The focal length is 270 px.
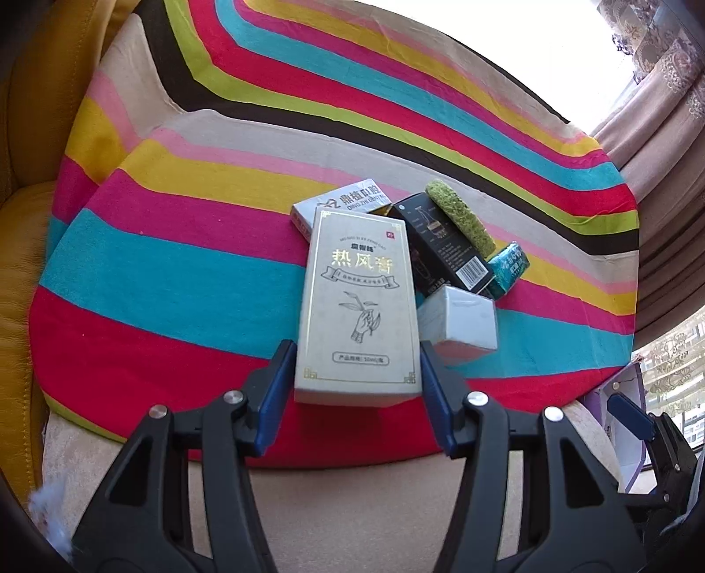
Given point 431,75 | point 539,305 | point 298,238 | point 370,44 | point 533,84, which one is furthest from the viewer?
point 533,84

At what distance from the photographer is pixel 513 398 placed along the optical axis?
17.3 cm

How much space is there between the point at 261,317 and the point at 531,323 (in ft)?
0.795

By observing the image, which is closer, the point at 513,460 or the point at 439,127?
the point at 513,460

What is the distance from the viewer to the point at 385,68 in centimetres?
35.2

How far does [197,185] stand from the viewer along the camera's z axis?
0.179 meters

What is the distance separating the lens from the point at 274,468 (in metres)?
0.110

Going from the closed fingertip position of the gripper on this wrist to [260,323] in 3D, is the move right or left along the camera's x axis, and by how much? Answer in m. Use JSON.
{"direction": "left", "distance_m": 0.055}

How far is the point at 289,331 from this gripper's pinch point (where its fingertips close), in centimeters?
4.4

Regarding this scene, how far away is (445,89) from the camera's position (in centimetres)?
38.6

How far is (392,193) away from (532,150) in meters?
0.434

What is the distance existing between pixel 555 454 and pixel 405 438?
0.105m

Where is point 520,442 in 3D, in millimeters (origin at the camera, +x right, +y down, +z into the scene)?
(52, 52, 62)

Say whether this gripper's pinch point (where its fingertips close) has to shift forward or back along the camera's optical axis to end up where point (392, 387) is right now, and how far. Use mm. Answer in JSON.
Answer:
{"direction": "back", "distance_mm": 30}

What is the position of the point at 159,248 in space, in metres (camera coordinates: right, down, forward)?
(-0.131, -0.018, 0.146)

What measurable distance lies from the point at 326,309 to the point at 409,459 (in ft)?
0.354

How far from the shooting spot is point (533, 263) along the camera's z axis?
0.918ft

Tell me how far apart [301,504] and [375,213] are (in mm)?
202

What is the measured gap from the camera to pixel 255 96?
0.874 ft

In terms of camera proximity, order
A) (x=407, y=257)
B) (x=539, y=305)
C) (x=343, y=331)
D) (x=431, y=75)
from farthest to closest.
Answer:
(x=431, y=75) > (x=539, y=305) > (x=407, y=257) > (x=343, y=331)

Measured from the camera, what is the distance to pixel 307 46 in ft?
0.991

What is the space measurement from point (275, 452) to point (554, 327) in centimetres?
29.1

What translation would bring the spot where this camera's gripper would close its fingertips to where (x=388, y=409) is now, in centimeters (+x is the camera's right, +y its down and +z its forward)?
(1.9, 4.4, 1.5)

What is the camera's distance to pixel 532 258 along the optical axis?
0.931ft

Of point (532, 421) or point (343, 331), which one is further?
point (343, 331)

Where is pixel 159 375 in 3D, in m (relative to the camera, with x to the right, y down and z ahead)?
(-0.107, 0.054, 0.112)

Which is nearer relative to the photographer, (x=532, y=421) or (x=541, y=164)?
(x=532, y=421)
